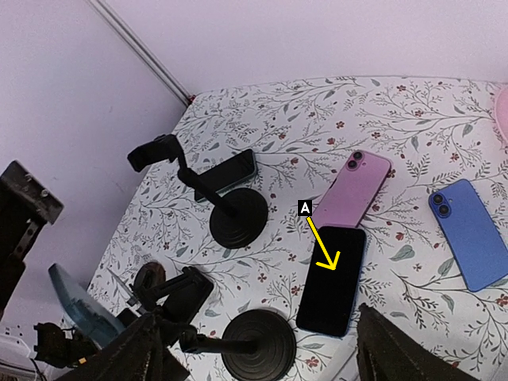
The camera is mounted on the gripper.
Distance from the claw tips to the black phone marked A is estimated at 26.5 cm.
